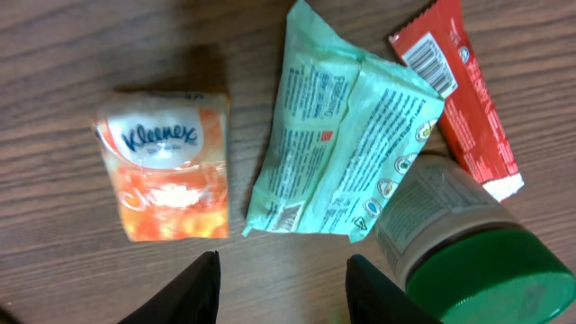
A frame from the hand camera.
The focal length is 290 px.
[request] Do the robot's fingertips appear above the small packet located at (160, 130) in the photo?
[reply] No.
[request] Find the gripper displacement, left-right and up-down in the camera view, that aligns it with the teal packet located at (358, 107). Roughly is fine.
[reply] Right 3 cm / up 4 cm.
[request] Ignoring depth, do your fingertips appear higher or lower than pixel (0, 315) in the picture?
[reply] Higher.
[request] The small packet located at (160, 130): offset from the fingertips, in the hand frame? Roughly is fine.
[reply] Left 5 cm / up 3 cm / forward 4 cm.
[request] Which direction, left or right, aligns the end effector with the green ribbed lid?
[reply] Right.
